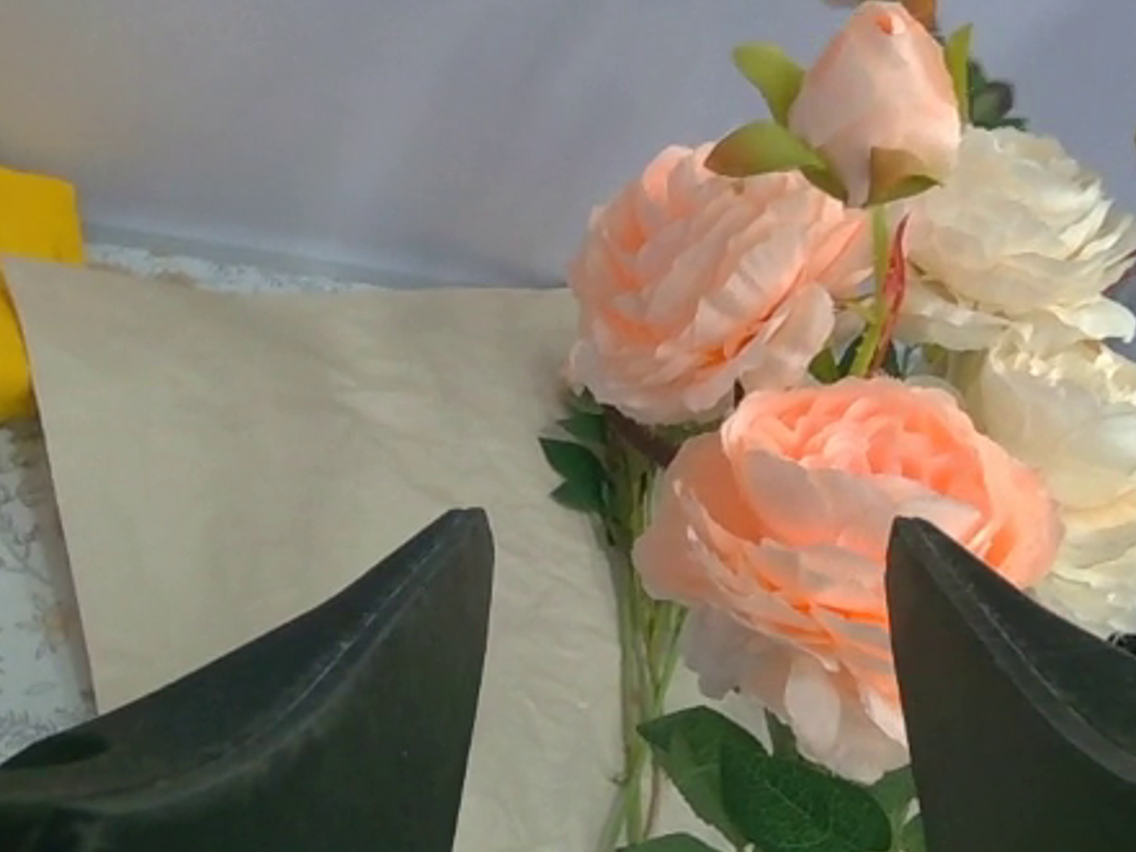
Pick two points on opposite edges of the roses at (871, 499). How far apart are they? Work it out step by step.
Actual span ≈ 6.5 cm
Edge pixels: (729, 692), (949, 394)
Span in the image = √((949 - 729)² + (692 - 394)²) = 370 px
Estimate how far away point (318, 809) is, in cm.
8.4
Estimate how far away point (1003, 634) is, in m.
0.103
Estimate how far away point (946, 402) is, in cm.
19.8
